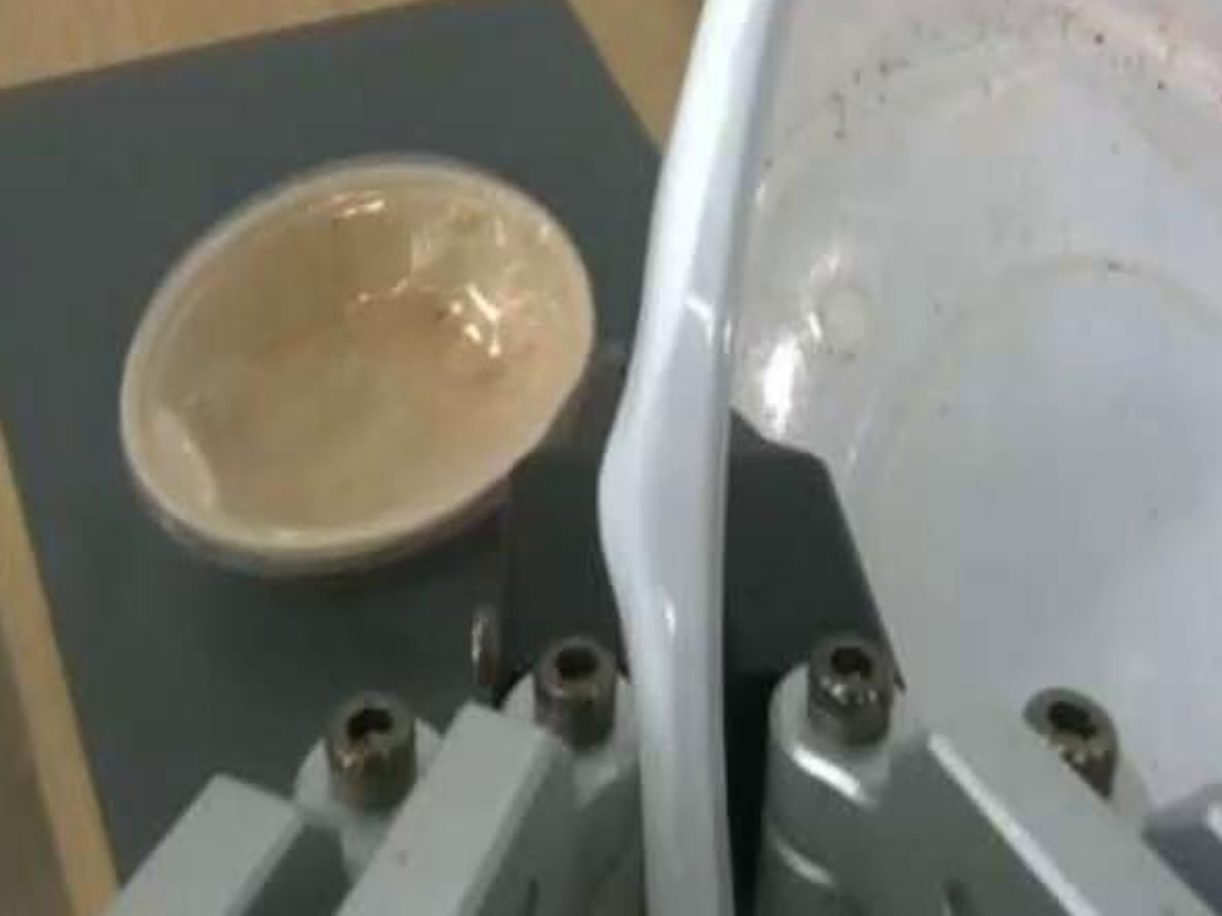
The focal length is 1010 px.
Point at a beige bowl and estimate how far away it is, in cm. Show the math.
Pixel: (367, 346)
Edge pixels: (137, 481), (571, 244)
Size in the image = sqrt((571 - 137)**2 + (481 - 244)**2) = 494 px
Real size ~ 21.5 cm
Depth = focal length * real size / size in the image = 1010 * 21.5 / 494 = 44.0 cm
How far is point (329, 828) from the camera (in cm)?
8.3
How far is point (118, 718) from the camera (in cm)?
40.7
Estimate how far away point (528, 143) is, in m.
0.626
